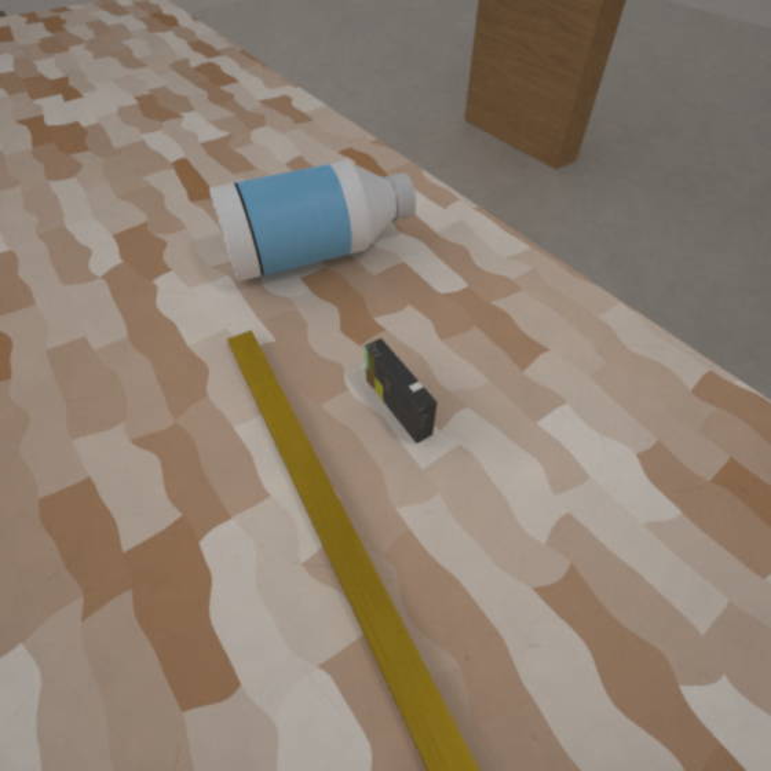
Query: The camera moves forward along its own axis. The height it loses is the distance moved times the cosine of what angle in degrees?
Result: 39 deg.
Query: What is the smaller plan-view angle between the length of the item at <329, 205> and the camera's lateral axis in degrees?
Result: 22 deg.
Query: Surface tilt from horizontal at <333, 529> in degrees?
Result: 0 deg.
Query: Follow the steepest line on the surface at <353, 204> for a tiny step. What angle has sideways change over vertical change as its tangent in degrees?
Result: 36 deg.
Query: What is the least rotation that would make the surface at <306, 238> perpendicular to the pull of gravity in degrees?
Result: 82 deg.
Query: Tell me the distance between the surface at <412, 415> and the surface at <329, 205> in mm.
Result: 149 millimeters.
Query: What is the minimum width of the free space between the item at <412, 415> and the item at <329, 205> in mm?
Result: 93 millimeters.
